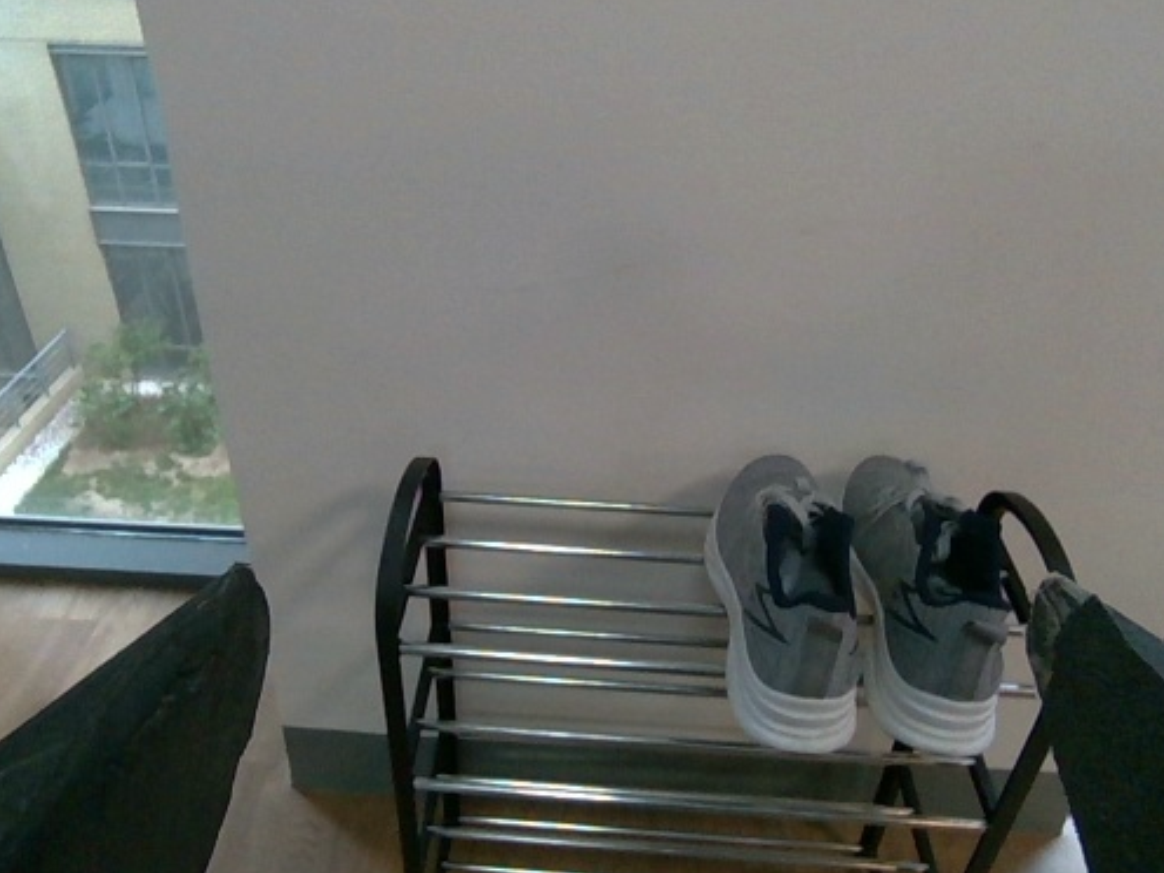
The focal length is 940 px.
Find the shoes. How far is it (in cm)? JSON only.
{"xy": [789, 613], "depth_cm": 56.8}
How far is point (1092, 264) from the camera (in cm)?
64.1
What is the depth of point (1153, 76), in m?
0.582
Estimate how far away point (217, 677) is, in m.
0.087
